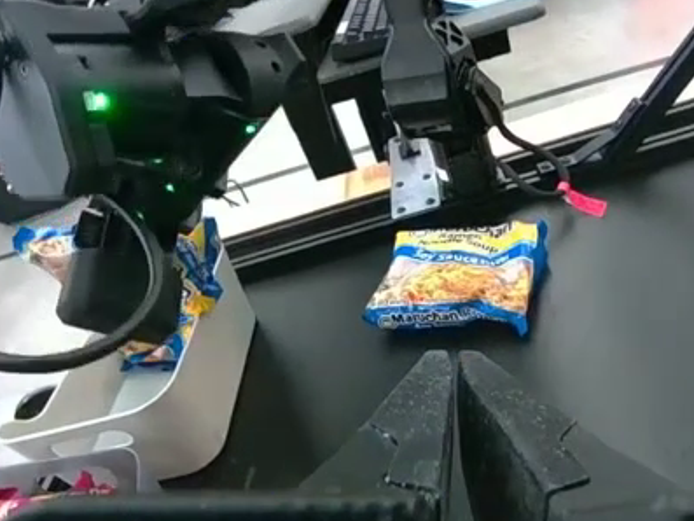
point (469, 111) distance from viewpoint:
49.0 cm.
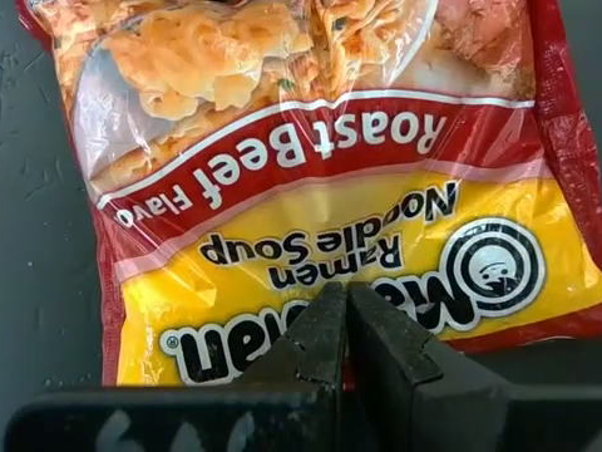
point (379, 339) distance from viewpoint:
7.3 cm.
